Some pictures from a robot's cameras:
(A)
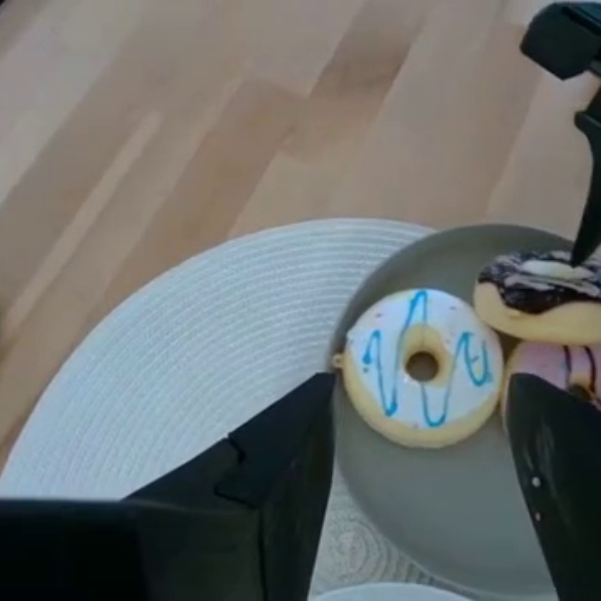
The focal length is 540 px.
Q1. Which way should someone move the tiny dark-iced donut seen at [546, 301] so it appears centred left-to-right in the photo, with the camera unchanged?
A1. left

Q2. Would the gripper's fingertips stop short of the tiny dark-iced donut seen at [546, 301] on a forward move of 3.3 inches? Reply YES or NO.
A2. YES

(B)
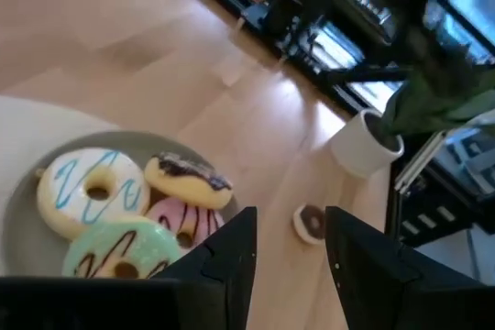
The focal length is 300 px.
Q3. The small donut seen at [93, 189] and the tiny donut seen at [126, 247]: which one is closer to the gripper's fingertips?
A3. the tiny donut

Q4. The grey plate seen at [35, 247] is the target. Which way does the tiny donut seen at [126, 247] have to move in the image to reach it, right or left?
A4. left

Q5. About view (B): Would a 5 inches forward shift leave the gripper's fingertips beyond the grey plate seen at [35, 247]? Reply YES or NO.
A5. YES

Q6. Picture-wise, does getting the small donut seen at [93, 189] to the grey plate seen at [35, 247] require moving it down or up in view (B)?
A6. down

